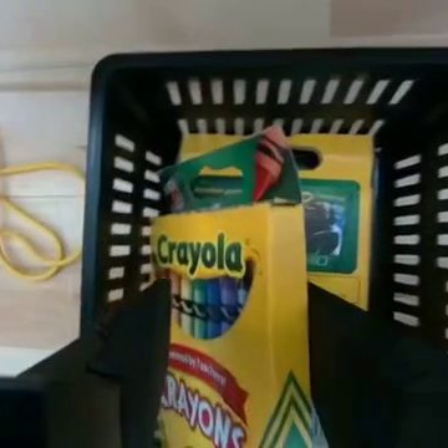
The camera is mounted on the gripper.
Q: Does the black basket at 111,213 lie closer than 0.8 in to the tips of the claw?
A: No.
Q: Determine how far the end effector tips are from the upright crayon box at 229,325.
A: 0.9 cm.
